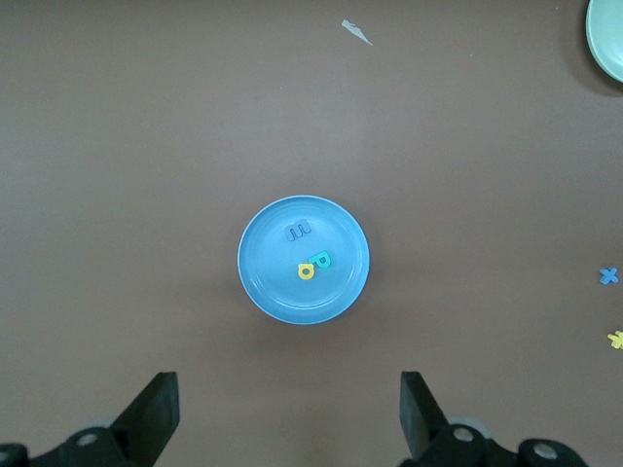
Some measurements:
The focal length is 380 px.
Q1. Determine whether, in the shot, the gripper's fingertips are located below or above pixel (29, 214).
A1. below

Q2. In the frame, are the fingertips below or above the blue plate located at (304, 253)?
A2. below

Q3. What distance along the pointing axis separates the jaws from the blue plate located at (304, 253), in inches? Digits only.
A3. 16.6

